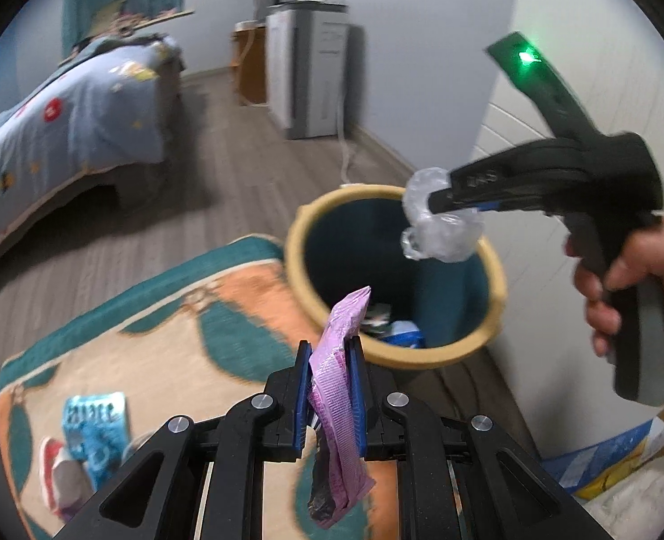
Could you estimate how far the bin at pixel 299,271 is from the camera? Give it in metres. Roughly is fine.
0.27
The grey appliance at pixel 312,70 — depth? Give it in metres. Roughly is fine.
0.84
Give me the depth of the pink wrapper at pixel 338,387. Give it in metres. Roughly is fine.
0.09
